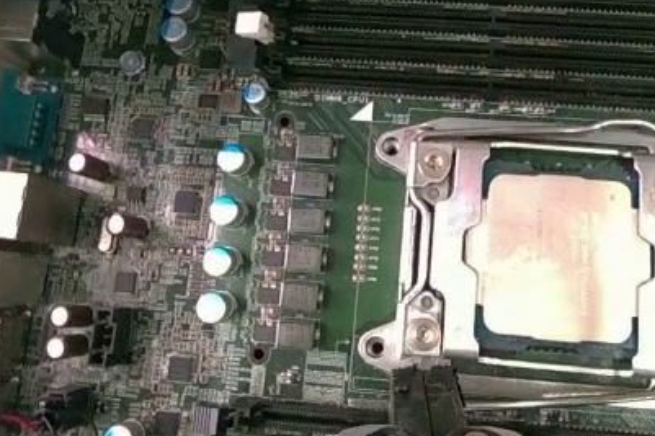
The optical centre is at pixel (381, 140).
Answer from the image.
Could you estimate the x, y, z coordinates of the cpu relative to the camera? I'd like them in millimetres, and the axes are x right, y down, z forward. (47, 28, 172)
